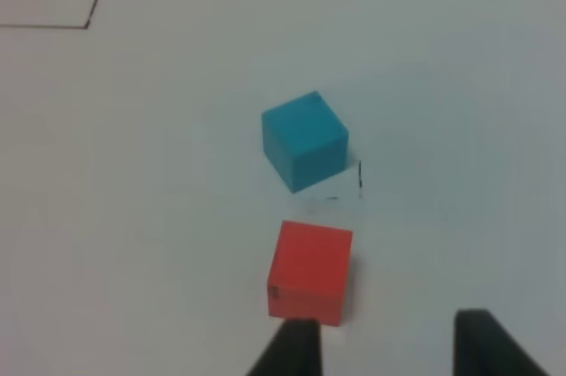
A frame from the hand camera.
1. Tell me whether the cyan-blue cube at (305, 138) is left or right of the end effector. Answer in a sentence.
Relative to the gripper, the cyan-blue cube at (305, 138) is on the left.
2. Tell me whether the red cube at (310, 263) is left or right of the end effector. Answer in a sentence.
Relative to the gripper, the red cube at (310, 263) is on the left.
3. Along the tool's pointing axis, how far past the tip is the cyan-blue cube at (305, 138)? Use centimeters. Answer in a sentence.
The forward distance from the fingertips along the gripper's pointing direction to the cyan-blue cube at (305, 138) is 29.4 centimeters.
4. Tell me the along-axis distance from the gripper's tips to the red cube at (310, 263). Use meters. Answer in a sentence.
Along the tool axis, the red cube at (310, 263) sits beyond the tool tip by 0.220 meters.
